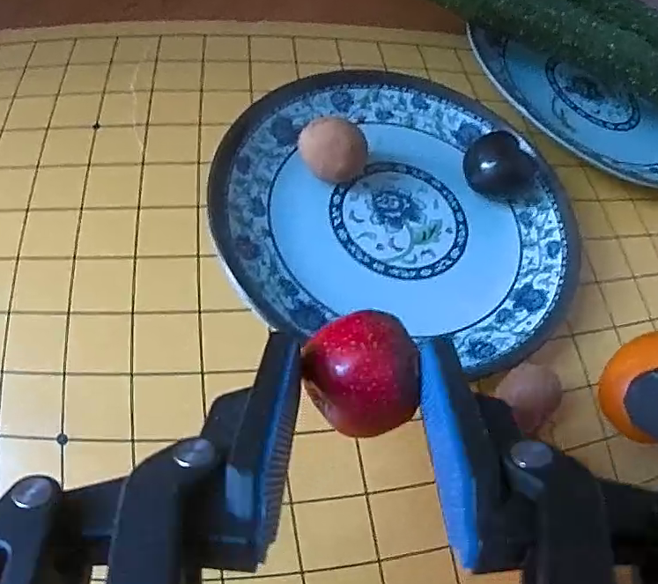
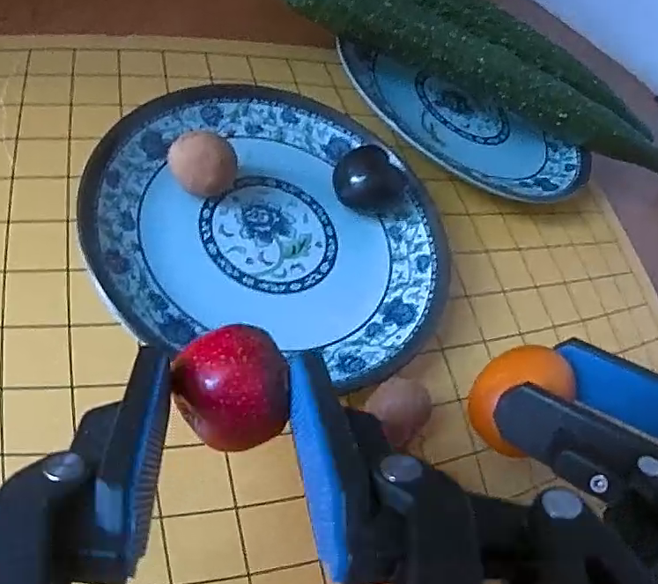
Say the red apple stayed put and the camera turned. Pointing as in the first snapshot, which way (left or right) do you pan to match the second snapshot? Right.
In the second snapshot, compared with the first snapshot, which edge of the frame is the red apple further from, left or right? Right.
